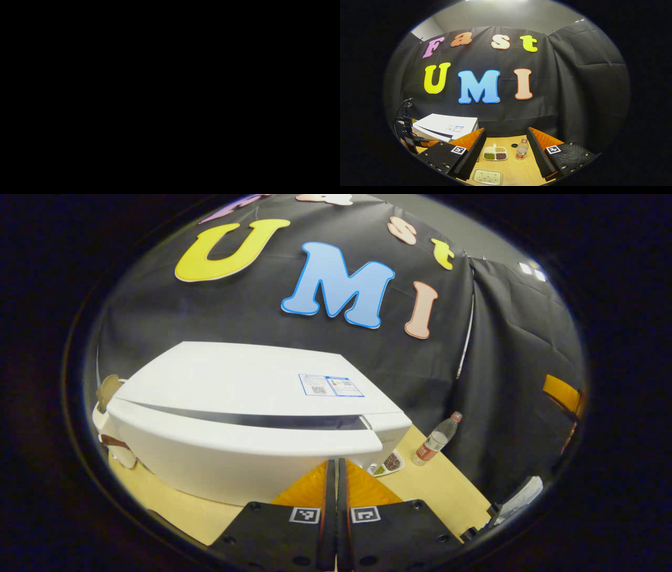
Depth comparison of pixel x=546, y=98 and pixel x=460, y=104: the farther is pixel x=546, y=98.
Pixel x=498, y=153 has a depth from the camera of 41.8 centimetres.
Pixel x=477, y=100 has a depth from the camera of 60.4 centimetres.
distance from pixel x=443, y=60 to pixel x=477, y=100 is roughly 54.6 centimetres
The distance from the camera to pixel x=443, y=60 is 52.5 centimetres.
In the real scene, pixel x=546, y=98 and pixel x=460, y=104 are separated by 73.7 centimetres, point to point.
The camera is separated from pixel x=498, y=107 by 63.4 centimetres.
